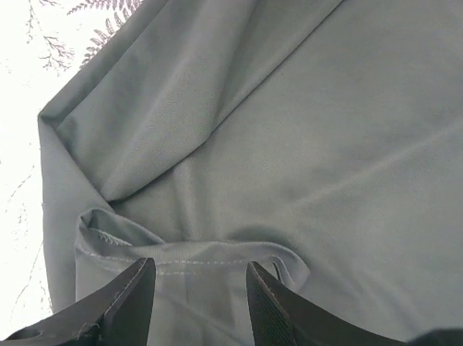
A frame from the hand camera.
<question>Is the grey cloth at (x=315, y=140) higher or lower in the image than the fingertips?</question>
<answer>higher</answer>
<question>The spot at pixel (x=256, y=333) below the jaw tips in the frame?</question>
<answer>yes</answer>
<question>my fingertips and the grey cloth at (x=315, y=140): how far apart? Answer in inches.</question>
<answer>around 4.5 in</answer>
